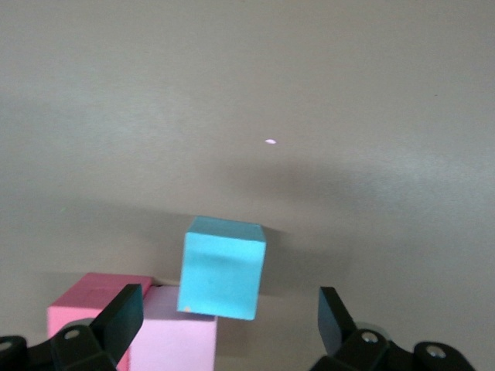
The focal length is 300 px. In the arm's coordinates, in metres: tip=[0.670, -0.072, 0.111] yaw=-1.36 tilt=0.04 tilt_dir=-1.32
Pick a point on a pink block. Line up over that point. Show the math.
Pink block: pixel (83, 301)
Spot straight below the gripper: (232, 266)
Gap right in the image ≈ -0.118 m
Gap up in the image ≈ -0.029 m
Image right, in the arm's axes = (cos(yaw), sin(yaw)) = (cos(-1.36), sin(-1.36)) = (0.209, -0.978)
Image up, in the arm's axes = (-sin(yaw), cos(yaw)) = (0.978, 0.209)
Move = gap right × image right + gap up × image up = -0.118 × (0.209, -0.978) + (-0.029) × (0.978, 0.209) = (-0.053, 0.109) m
Goal = tip + move = (0.670, -0.072) + (-0.053, 0.109) = (0.617, 0.037) m
Distance to move = √((-0.053)² + 0.109²) = 0.121 m
Lined up before moving (within 0.02 m)? 0.121 ≥ 0.02, so no
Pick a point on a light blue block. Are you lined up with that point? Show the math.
Light blue block: pixel (224, 250)
Spot straight below the gripper: (232, 266)
Gap right in the image ≈ -0.006 m
Gap up in the image ≈ 0.012 m
Image right, in the arm's axes = (cos(yaw), sin(yaw)) = (cos(-1.36), sin(-1.36)) = (0.209, -0.978)
Image up, in the arm's axes = (-sin(yaw), cos(yaw)) = (0.978, 0.209)
Move = gap right × image right + gap up × image up = -0.006 × (0.209, -0.978) + 0.012 × (0.978, 0.209) = (0.010, 0.008) m
Goal = tip + move = (0.670, -0.072) + (0.010, 0.008) = (0.680, -0.064) m
Distance to move = √(0.010² + 0.008²) = 0.013 m
Lined up (within 0.02 m)? 0.013 < 0.02, so yes
